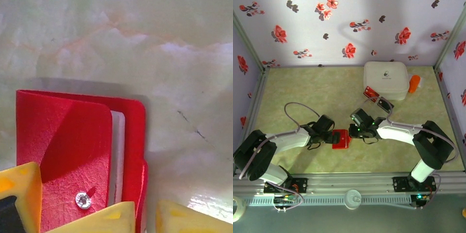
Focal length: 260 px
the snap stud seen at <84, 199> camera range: 13.9 cm
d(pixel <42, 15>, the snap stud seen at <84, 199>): 11.2 cm
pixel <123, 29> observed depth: 13.3 cm
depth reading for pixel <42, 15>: 16.0 cm
